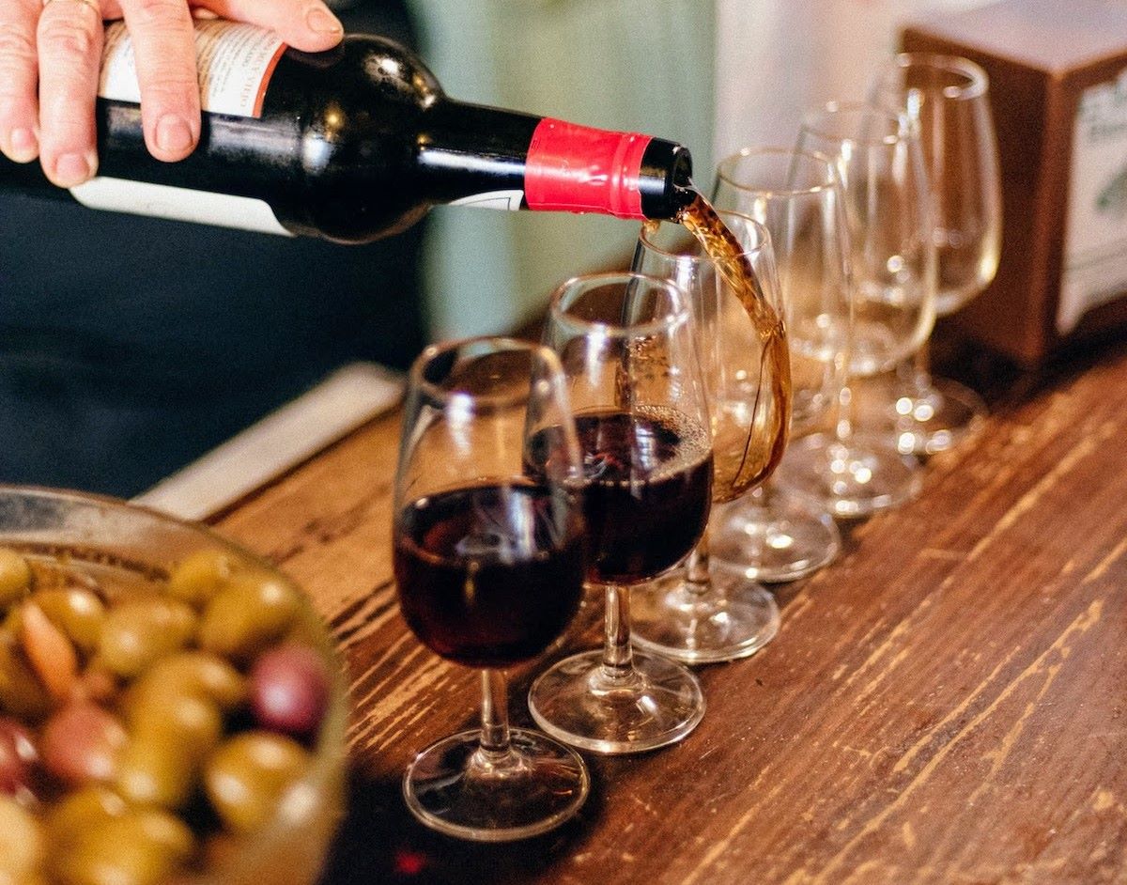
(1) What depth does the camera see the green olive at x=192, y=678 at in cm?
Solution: 55.3
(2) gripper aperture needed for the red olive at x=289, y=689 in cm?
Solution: 2.1
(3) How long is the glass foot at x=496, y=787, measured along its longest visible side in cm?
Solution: 5.8
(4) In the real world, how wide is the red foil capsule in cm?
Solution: 2.8
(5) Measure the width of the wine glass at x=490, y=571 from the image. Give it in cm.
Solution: 5.4
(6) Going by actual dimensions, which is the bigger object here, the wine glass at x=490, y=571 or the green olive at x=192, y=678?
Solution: wine glass
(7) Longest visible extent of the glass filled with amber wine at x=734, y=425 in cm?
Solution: 15.6
